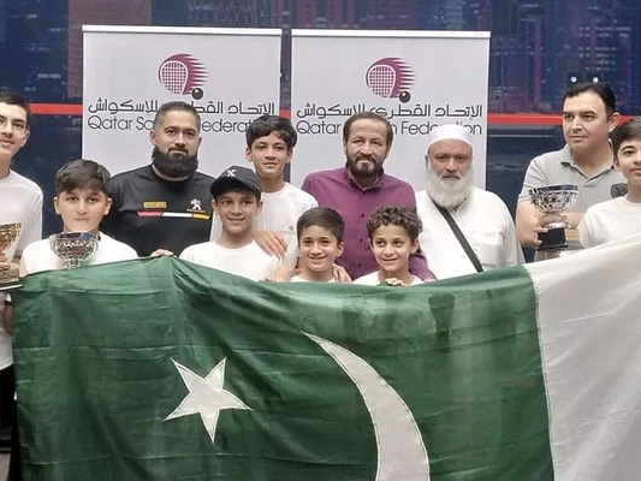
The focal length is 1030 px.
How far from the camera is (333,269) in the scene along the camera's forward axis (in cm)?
422

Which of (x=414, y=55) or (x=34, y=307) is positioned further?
(x=414, y=55)

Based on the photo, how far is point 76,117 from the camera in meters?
6.12

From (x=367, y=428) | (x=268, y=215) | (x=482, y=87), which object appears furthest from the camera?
(x=482, y=87)

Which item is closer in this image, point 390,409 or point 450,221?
point 390,409

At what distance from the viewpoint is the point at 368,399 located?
3.72 meters

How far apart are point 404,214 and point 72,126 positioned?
8.93ft

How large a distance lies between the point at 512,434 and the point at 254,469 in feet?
3.11

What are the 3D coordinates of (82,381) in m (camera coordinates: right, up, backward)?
(-0.86, -0.51, -3.69)

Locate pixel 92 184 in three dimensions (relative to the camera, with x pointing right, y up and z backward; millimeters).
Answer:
(-903, 221, -4051)

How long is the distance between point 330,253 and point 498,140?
7.67ft

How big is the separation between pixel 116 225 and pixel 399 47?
83.4 inches

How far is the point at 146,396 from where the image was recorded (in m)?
3.70

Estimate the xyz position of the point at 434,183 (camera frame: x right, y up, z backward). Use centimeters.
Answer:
(53, 26, -475)

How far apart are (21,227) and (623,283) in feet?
7.57

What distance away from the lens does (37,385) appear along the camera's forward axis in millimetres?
3657

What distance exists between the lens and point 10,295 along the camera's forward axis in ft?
12.5

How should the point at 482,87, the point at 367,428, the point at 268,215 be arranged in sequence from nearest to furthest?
the point at 367,428 < the point at 268,215 < the point at 482,87

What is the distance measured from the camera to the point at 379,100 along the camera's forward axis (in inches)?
229

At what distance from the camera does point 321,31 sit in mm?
5887

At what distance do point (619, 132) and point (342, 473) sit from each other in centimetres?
180

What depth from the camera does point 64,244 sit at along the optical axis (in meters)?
3.79

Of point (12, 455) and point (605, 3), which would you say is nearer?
point (12, 455)
